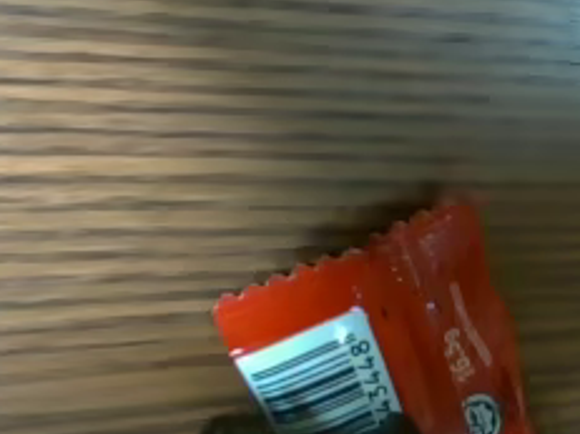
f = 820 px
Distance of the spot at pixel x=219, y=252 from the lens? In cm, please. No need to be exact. Maybe 9 centimetres.
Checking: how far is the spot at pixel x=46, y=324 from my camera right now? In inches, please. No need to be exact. It's 3 inches away.
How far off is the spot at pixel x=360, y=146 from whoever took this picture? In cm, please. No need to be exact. Depth: 9 centimetres.
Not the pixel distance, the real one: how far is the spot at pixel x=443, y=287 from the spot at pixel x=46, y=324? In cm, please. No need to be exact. Best guess: 5 centimetres.
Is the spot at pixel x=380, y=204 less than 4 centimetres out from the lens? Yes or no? No
